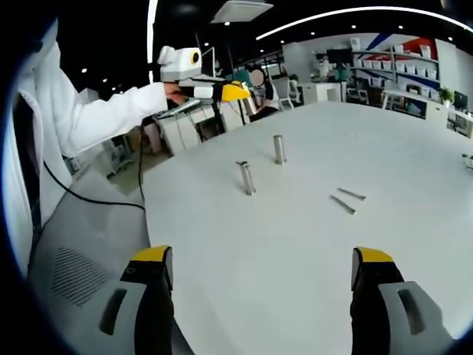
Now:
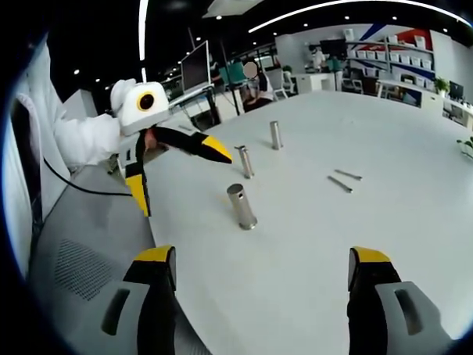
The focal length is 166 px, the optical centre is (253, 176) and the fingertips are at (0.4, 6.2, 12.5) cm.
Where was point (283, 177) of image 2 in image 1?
[285, 194]
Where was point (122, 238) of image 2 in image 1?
[119, 247]
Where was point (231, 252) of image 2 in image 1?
[230, 267]
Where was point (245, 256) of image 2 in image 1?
[243, 273]
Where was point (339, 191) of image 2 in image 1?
[342, 212]
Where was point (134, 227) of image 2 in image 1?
[132, 238]
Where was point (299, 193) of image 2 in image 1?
[301, 212]
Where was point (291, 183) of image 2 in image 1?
[293, 201]
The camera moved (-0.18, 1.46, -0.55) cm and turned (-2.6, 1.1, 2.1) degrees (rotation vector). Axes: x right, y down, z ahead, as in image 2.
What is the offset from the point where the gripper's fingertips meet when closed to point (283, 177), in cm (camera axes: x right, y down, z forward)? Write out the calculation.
In image 1: (285, 194)
Lens distortion: small
With the camera's turn undone = (285, 194) rotated by (2.6, -1.1, -2.1) degrees = (282, 185)
Parallax in y = 185 − 177 = 8 px, too small to triangulate
Depth by eye ≈ 28.9 cm
Right of the camera = (x − centre x) × depth / focal length = (283 − 253) × 28.9 / 166 = 5.2 cm
Down from the camera = (y − centre y) × depth / focal length = (177 − 176) × 28.9 / 166 = 0.2 cm
From the fingertips = (right, down, depth) − fingertips = (5.2, 0.2, 28.9) − (0.4, 6.2, 12.5) = (4.8, -6.0, 16.4) cm
Would closing now pinch that exact spot? no
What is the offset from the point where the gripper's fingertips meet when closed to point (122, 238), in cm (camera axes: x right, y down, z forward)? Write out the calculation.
In image 1: (119, 247)
Lens distortion: too large to triangulate
Depth by eye ≈ 20.3 cm
Right of the camera ≈ -22.6 cm
Down from the camera ≈ 10.7 cm
From the fingertips = (right, down, depth) − fingertips = (-22.6, 10.7, 20.3) − (0.4, 6.2, 12.5) = (-23.0, 4.5, 7.8) cm
Would closing now pinch that exact spot? no
